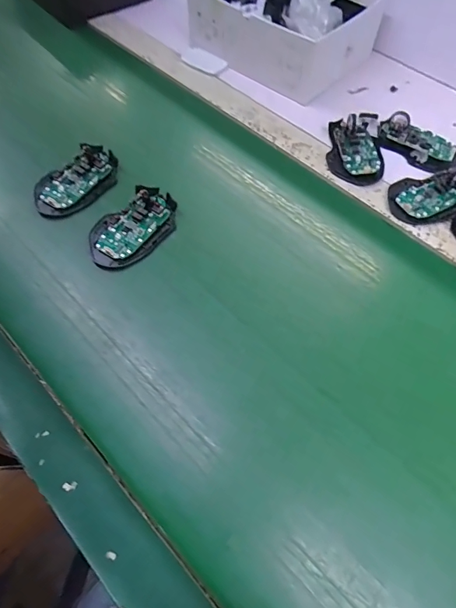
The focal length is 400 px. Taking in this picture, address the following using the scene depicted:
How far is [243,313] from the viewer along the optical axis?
16.50 inches

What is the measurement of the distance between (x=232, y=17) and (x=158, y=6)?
302mm

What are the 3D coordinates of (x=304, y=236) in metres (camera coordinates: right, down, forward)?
(0.087, -0.078, 0.459)

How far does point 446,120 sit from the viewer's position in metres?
0.578

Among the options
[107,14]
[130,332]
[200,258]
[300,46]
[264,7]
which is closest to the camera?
[130,332]

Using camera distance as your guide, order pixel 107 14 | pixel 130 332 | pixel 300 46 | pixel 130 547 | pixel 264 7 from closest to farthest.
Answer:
pixel 130 547 < pixel 130 332 < pixel 300 46 < pixel 264 7 < pixel 107 14

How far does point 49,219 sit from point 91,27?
422 millimetres

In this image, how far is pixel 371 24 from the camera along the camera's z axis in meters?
0.601

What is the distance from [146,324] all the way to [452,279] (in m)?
0.335

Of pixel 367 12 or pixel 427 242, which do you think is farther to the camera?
pixel 367 12

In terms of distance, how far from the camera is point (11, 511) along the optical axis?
44.9 centimetres

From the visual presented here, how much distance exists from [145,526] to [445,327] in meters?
0.351

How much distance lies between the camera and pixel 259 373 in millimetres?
405

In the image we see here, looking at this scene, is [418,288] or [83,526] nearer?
[83,526]

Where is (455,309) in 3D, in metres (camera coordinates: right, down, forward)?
(0.244, 0.006, 0.428)

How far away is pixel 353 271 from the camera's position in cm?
44.1

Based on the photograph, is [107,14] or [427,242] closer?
[427,242]

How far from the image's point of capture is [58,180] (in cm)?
49.1

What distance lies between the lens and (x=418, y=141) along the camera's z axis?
1.760 ft

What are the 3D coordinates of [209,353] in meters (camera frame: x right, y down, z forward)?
(-0.019, 0.050, 0.398)

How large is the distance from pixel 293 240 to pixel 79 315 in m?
0.247

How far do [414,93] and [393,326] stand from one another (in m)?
0.408

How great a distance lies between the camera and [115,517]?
31.9cm
